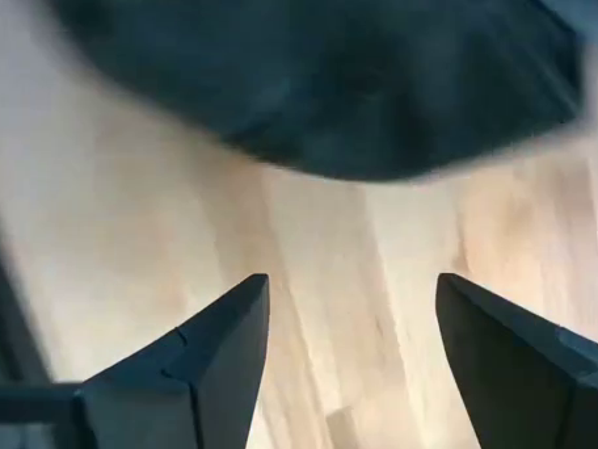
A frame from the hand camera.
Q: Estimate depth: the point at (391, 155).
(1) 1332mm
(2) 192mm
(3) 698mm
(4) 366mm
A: (2)
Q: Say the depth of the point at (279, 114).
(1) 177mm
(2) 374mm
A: (1)
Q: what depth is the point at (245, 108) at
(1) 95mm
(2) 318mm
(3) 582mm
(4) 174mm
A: (4)
